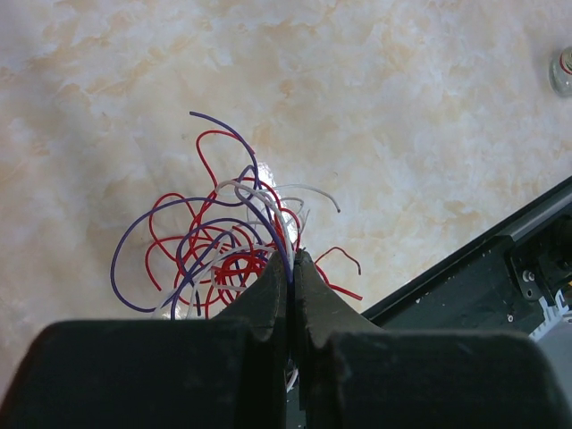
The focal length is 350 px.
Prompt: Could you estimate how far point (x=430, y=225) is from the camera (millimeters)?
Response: 352

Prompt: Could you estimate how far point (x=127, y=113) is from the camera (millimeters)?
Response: 245

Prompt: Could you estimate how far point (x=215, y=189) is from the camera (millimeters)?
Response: 263

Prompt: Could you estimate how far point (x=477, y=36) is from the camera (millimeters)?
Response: 388

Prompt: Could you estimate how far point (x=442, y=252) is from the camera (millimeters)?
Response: 358

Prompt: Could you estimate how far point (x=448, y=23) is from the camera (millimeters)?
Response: 370

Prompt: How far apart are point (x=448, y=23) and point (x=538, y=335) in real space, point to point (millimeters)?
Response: 369

